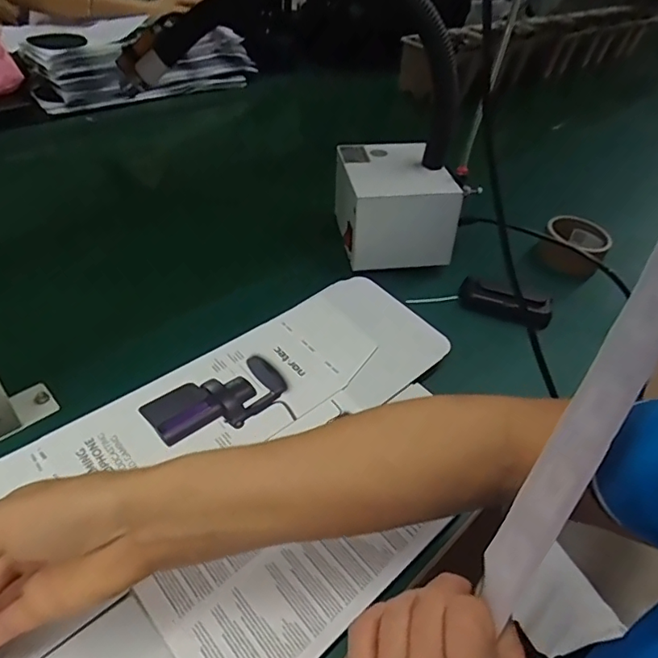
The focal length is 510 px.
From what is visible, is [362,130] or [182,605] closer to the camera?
[182,605]

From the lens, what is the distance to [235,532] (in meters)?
0.271

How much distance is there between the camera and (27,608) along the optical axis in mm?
274

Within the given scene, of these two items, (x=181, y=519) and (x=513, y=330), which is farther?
(x=513, y=330)

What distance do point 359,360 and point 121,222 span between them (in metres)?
0.968

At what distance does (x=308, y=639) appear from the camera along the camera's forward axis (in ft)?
1.083

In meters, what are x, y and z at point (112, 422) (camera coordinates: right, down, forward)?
(-0.181, 0.078, 0.422)

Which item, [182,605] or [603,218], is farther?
[603,218]

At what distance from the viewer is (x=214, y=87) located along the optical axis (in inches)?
40.43

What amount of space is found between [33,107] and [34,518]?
2.887 feet

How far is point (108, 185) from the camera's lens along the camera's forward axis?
3.997ft

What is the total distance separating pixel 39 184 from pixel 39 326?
330 mm

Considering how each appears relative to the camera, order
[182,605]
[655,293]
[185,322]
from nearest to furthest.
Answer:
[655,293]
[182,605]
[185,322]

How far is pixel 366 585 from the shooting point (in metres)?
0.357

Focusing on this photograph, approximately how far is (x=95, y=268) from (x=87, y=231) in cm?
9.3

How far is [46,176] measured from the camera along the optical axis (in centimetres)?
115.8

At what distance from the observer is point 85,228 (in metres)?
1.222

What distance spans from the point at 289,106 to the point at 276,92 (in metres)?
0.043

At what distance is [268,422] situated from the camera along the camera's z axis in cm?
44.2

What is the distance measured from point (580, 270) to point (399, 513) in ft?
1.653

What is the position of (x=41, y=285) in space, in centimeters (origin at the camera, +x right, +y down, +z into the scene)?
(-68.0, -10.4, 119.7)

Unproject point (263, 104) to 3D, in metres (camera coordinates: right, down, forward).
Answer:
(-0.159, -0.542, 1.221)

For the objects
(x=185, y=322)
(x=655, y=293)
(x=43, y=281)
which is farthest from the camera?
(x=185, y=322)
